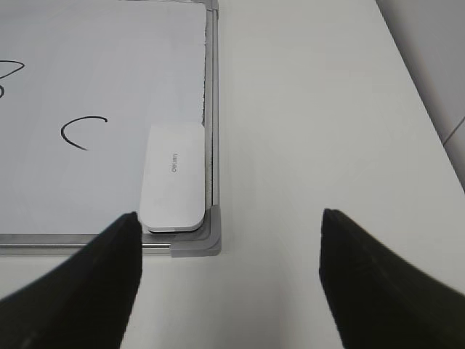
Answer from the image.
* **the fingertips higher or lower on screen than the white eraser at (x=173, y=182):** Lower.
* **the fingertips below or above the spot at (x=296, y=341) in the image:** Above.
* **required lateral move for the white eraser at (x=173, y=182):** Left.
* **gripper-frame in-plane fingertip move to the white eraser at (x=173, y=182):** Left by 5.3 cm / down by 9.0 cm.
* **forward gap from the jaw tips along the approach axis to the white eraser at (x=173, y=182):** 21.1 cm.
